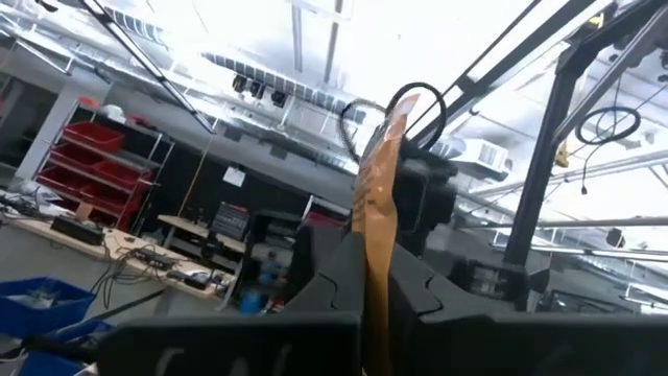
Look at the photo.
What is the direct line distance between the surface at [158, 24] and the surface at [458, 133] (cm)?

388.0 cm

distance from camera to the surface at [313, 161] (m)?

5.208 m

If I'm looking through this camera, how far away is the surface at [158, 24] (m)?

3.954 m

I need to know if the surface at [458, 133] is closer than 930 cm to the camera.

yes

